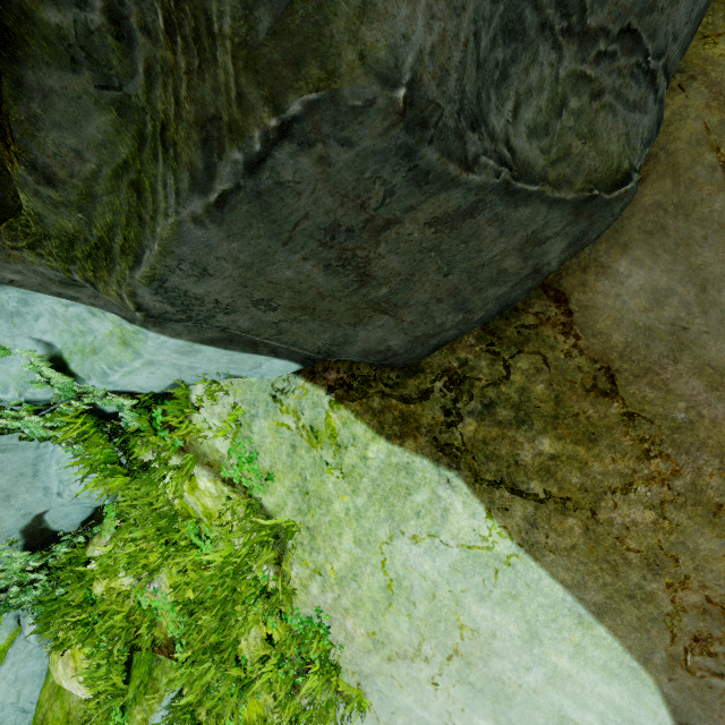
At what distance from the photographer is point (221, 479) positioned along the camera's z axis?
3.91 meters

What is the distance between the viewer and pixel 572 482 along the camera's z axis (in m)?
2.84

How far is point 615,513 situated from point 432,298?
7.28 feet

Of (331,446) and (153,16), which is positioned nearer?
(153,16)

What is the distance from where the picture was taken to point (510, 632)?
2.91 metres

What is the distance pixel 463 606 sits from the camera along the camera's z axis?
120 inches

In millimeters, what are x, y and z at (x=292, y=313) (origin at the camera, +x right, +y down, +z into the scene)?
(-413, -292, 2148)

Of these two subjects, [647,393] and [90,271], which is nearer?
[90,271]

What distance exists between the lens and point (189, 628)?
184 inches

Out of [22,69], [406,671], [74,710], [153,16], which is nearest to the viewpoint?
[153,16]

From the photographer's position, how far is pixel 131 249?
1.65 meters

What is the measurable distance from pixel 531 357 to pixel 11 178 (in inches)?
132

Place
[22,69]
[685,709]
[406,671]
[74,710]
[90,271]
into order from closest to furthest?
[22,69] → [90,271] → [685,709] → [406,671] → [74,710]

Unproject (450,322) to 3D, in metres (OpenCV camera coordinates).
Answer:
(0.64, -0.29, 2.63)

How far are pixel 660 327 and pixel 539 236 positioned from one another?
1.56 metres

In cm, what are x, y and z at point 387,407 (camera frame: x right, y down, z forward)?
(22, 38, 308)

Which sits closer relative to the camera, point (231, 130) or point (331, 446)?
point (231, 130)

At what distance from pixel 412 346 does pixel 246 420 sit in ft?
5.98

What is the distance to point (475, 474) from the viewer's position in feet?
9.78

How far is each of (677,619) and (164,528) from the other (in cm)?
521

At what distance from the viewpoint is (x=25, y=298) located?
2.82 meters

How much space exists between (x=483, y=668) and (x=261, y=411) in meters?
2.92

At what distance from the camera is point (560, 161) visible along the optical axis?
179 centimetres
